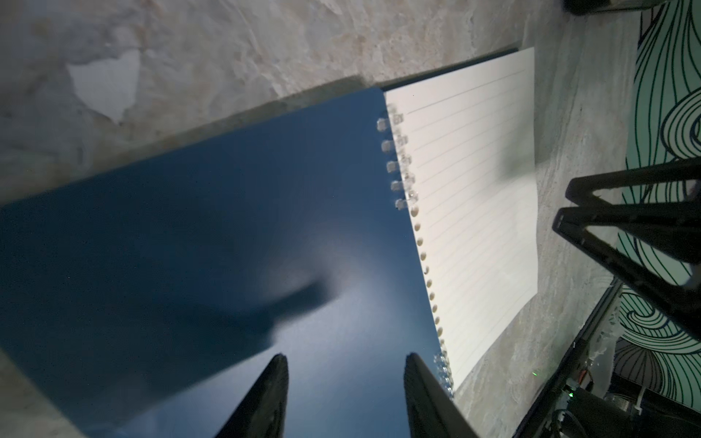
- If this photo were rotated a quarter turn counterclockwise, would the spiral binding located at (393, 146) end up above or below the notebook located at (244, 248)? Return JSON.
- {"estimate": "above"}
- If the photo is flipped horizontally, on which side of the notebook would the spiral binding appear: right or left? Return JSON.
- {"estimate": "left"}
- Scanning upward from the bottom edge of the image, which of the notebook or the matt lined paper page do you hit first? Return JSON.
- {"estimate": "the notebook"}
- To reach the matt lined paper page from the image centre, should the gripper move away from or towards the image's right edge? Return JSON.
- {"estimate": "towards"}
- To make the notebook as far from the camera as the matt lined paper page, which way would the notebook need to move, toward the camera or away from the camera? Return JSON.
- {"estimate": "away from the camera"}
- A puck slides from the matt lined paper page horizontally toward the left border of the image. Will it go over the image's central vertical line? Return JSON.
- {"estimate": "yes"}
